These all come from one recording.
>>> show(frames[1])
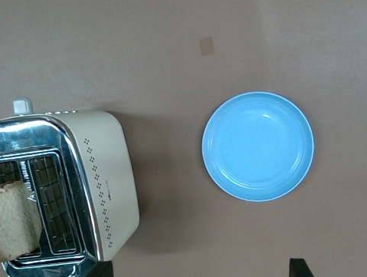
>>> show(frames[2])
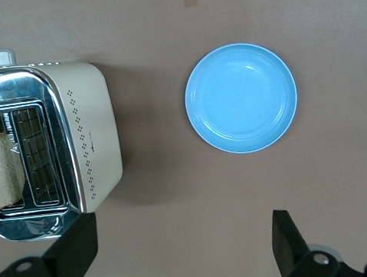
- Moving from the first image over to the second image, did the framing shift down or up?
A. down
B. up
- A
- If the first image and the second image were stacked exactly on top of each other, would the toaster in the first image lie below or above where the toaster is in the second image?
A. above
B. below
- B
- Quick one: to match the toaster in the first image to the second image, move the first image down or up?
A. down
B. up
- B
